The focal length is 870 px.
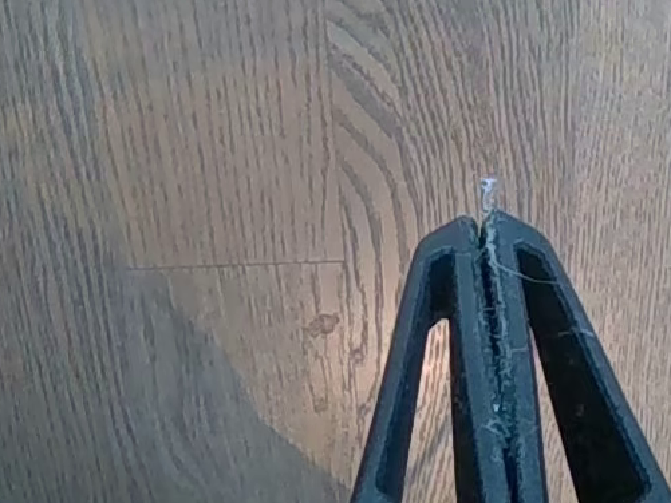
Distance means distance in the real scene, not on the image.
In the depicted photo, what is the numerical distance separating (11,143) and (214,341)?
15.3 cm

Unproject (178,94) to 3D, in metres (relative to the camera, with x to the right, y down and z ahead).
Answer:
(-0.080, -0.081, 0.457)

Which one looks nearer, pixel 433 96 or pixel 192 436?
pixel 433 96

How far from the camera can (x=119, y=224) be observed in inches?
19.21

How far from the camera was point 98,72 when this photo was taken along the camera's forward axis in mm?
457

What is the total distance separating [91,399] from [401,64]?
10.80 inches

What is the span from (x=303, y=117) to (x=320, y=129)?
0.43 inches

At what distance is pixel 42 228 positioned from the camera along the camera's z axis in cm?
49.4

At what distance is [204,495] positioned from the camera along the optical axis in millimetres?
553

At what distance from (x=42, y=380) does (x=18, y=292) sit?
0.192 feet

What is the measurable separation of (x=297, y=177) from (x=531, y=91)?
0.426 feet

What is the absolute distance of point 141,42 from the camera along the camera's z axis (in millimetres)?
449

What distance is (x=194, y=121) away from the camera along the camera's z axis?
0.461m

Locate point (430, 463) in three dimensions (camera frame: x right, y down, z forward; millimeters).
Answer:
(59, 131, 526)

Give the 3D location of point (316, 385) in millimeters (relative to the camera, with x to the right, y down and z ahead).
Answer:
(-10, 80, 514)

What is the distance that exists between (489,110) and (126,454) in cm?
30.6

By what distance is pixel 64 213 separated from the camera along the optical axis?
48.9 centimetres

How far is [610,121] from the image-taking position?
43.6 cm

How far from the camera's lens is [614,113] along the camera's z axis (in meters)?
0.434
